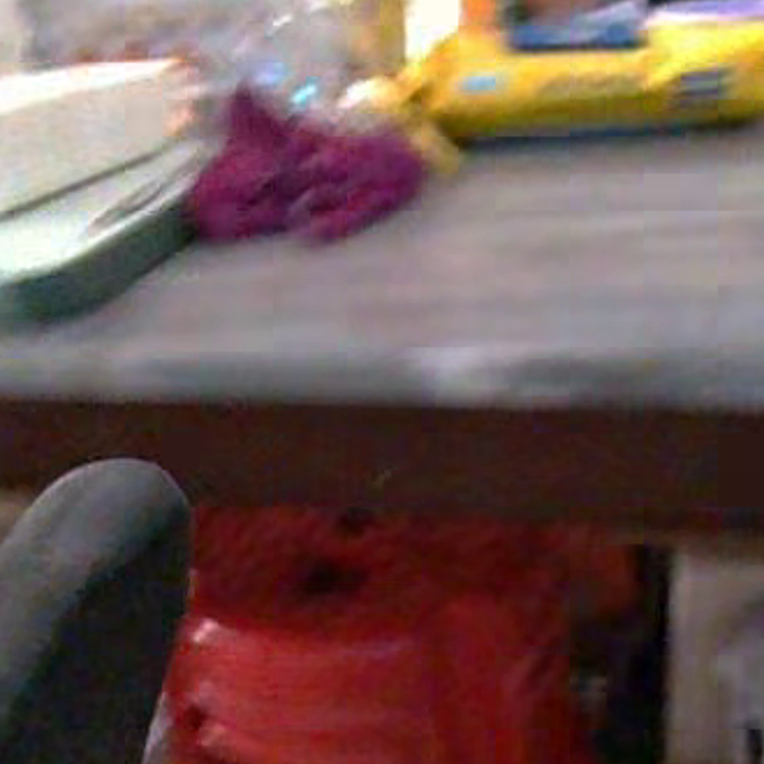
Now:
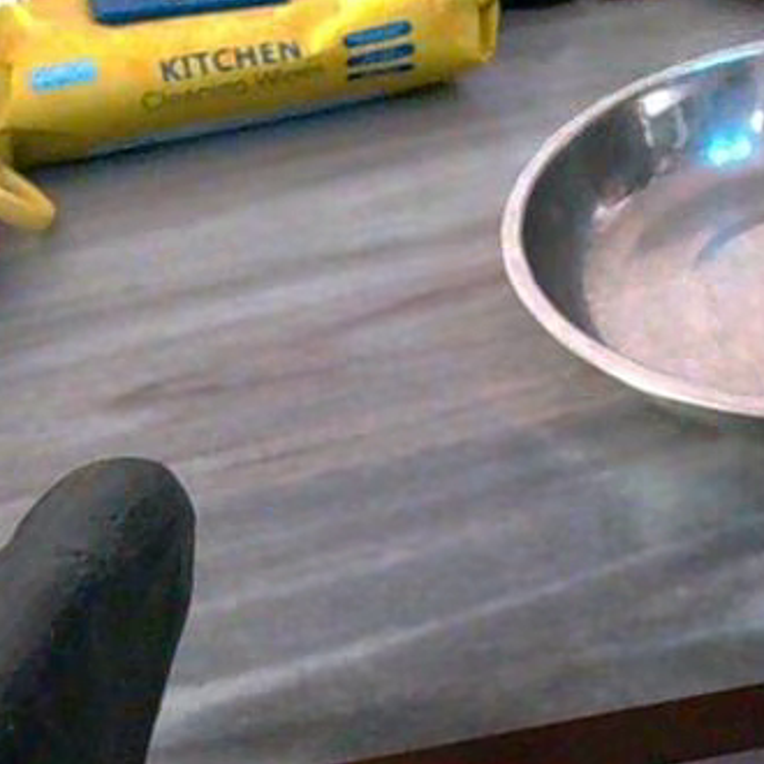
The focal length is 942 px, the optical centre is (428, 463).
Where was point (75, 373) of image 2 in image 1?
[469, 241]
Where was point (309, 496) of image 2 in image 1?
[595, 302]
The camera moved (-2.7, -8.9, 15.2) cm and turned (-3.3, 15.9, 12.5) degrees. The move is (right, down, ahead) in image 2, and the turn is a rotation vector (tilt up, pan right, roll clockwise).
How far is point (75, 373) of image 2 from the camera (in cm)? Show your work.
In image 1: (469, 241)
Lens distortion: small
With the camera's turn undone = (469, 241) rotated by (3.3, -15.9, -12.5) degrees = (145, 200)
Disparity in y = 200 - 373 = -173 px
Pixels from centre = 200 - 463 = -263 px
Depth = (focal length * move down - pixels from centre * move ahead) / disparity = (942 * (-8.9) - (-263) * 15.2) / (-173) = (-8383.8 - (-3997.6)) / (-173) = -4386.2 / (-173) = 25.4 cm
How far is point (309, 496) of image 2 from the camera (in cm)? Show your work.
In image 1: (595, 302)
Lens distortion: small
With the camera's turn undone = (595, 302) rotated by (3.3, -15.9, -12.5) degrees = (289, 243)
Disparity in y = 243 - 496 = -253 px
Pixels from centre = 243 - 463 = -220 px
Depth = (focal length * move down - pixels from centre * move ahead) / disparity = (942 * (-8.9) - (-220) * 15.2) / (-253) = (-8383.8 - (-3344)) / (-253) = -5039.8 / (-253) = 19.9 cm
